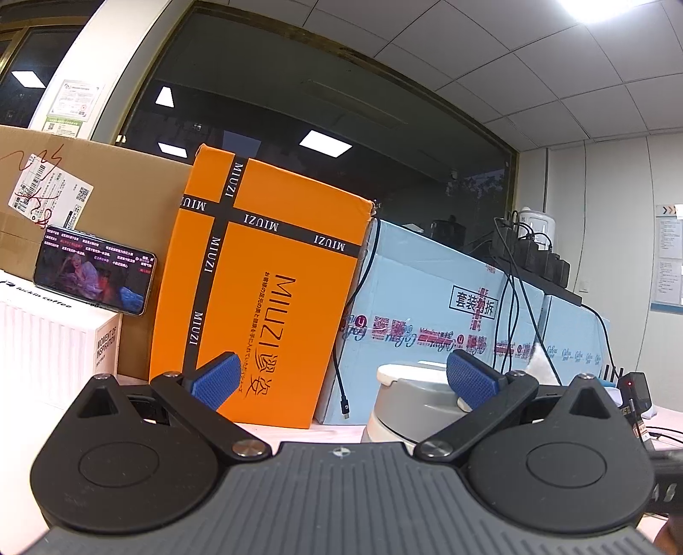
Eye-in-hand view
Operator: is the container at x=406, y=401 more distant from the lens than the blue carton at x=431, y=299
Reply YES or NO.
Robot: NO
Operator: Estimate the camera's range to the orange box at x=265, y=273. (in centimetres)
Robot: The depth is 33.0 cm.
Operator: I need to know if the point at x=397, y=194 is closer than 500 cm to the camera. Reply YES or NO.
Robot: YES
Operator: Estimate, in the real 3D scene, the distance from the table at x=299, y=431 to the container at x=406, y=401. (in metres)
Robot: ~0.277 m
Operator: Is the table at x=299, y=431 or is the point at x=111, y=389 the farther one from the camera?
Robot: the table at x=299, y=431
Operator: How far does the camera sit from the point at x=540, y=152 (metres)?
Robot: 2.563 m.
